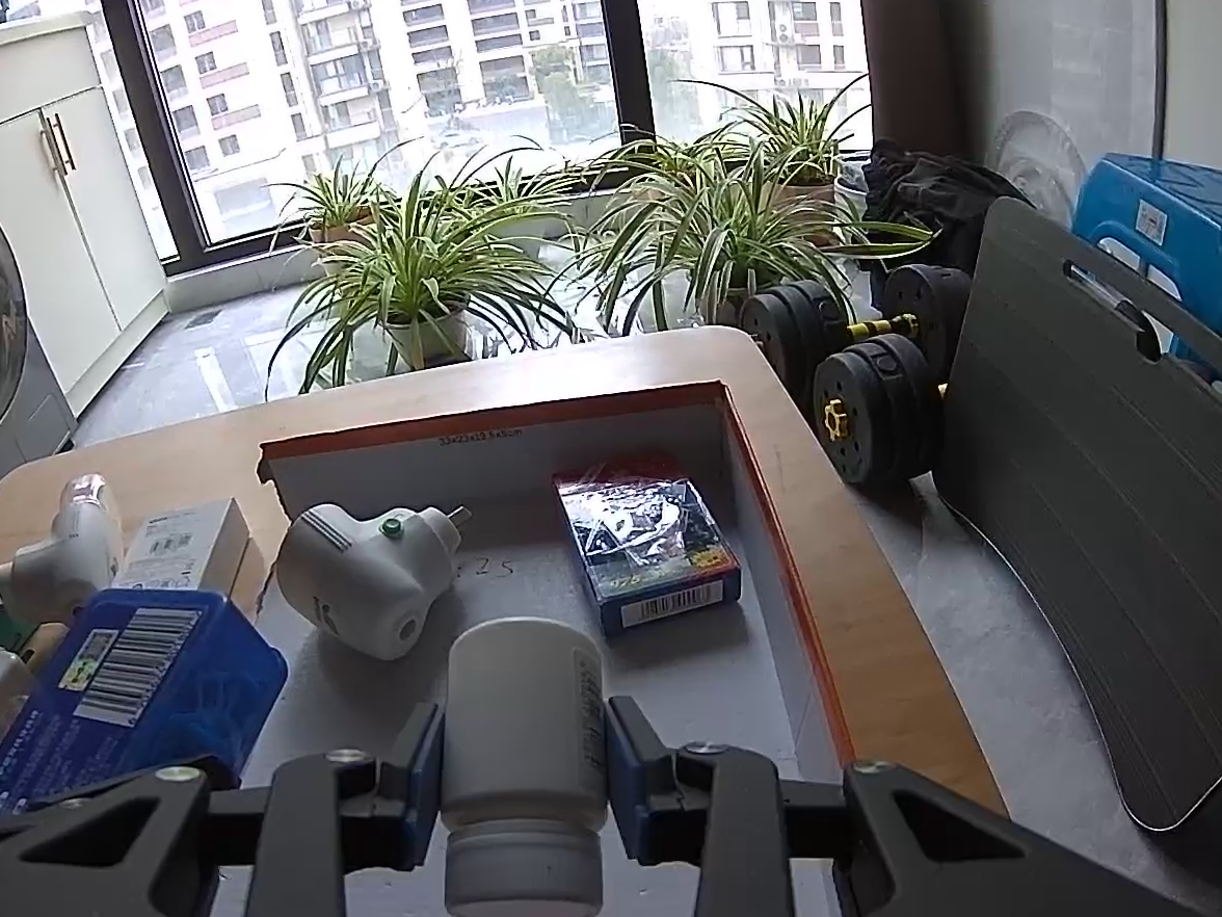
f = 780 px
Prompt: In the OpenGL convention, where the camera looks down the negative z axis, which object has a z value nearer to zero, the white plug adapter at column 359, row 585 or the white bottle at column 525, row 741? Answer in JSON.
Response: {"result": "the white bottle"}

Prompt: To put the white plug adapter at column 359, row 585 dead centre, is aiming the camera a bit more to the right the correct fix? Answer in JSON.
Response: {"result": "no"}

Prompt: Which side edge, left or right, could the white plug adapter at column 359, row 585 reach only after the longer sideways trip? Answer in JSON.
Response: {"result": "right"}

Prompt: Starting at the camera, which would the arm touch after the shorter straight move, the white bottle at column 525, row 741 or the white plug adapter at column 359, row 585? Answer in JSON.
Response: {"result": "the white bottle"}

